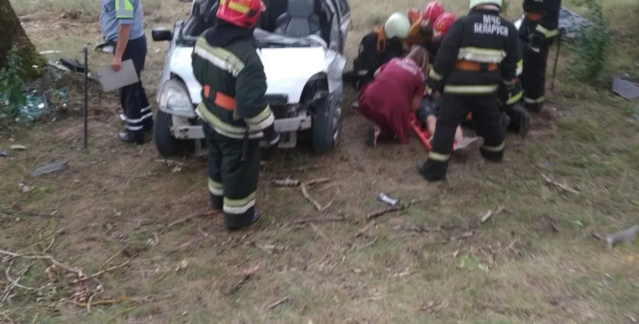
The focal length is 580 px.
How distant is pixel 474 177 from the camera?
5.39 m

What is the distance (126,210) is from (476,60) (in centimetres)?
319

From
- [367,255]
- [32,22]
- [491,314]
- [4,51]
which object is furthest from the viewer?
[32,22]

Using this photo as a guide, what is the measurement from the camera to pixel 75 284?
3.81 m

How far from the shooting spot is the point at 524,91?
6840 mm

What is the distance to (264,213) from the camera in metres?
4.78

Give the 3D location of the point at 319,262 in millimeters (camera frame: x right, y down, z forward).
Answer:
(-2, 713, 4078)

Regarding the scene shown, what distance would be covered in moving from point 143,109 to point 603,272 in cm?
456

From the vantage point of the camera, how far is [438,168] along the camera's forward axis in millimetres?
5262

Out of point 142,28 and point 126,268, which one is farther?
point 142,28

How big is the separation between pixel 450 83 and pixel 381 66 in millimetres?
1973

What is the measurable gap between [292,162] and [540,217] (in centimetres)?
230

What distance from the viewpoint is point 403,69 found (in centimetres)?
591

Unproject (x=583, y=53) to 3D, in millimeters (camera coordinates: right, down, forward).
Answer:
(3557, -1460, 7758)

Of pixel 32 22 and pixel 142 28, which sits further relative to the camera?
pixel 32 22

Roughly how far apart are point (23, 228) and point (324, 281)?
2438 mm

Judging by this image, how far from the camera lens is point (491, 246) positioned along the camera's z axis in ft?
14.0

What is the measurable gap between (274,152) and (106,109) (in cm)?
242

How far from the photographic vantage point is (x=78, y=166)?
18.1ft

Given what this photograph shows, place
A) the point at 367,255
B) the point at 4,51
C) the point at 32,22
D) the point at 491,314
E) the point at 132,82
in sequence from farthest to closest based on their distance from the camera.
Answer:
the point at 32,22
the point at 4,51
the point at 132,82
the point at 367,255
the point at 491,314

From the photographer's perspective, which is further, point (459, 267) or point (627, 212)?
point (627, 212)

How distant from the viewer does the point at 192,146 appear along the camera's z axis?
19.0 ft

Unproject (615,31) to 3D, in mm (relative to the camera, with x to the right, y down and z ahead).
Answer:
(4944, -2175, 9609)
